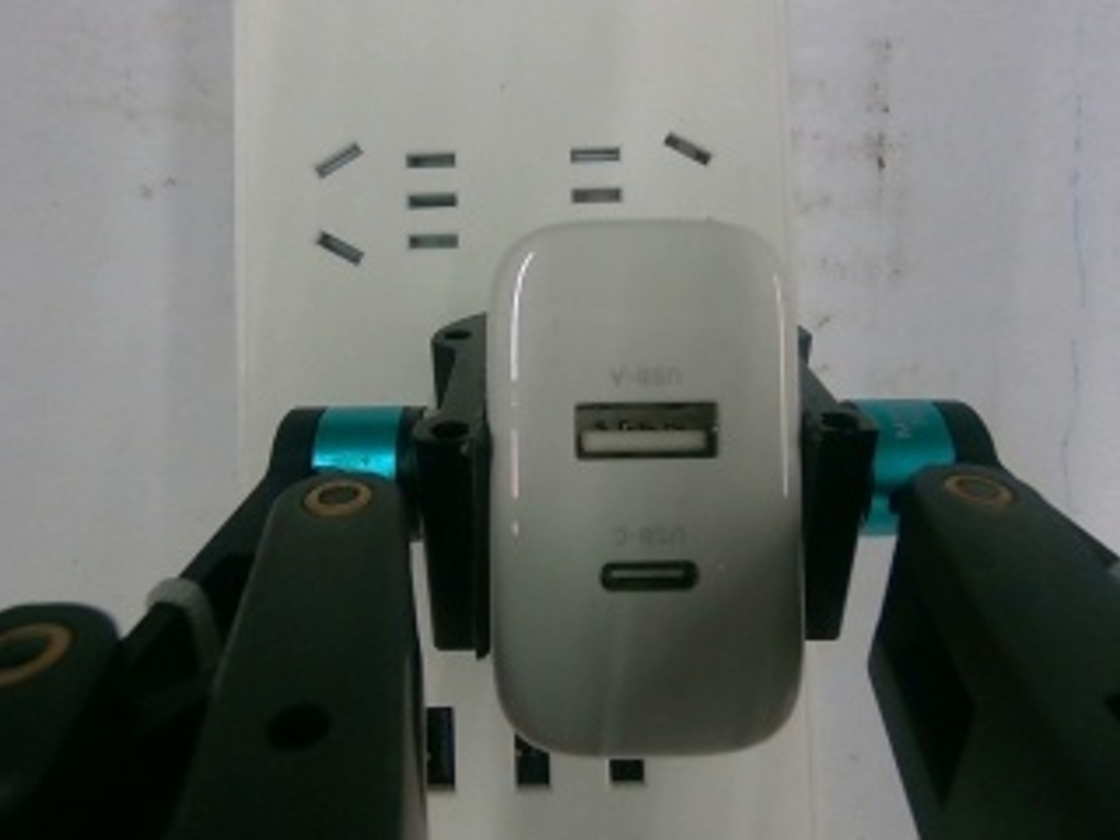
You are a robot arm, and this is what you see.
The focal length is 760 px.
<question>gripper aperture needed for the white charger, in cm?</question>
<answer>About 3.3cm.</answer>
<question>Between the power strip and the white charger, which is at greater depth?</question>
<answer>The power strip is farther.</answer>
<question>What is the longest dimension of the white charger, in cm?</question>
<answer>It measures roughly 5.8cm.</answer>
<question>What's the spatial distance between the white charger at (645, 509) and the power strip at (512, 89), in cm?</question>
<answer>Somewhere around 7.3cm.</answer>
